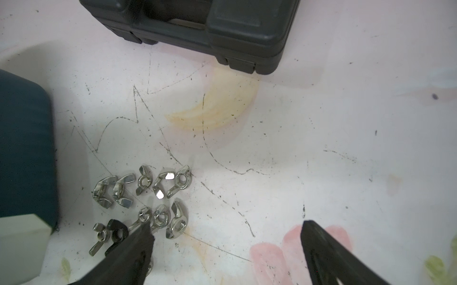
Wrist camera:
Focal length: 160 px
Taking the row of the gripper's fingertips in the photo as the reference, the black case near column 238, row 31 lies above it.
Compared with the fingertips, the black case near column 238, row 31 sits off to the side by 0.4 in to the right.
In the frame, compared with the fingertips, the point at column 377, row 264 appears lower.
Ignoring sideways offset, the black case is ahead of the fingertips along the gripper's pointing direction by 3.7 in.
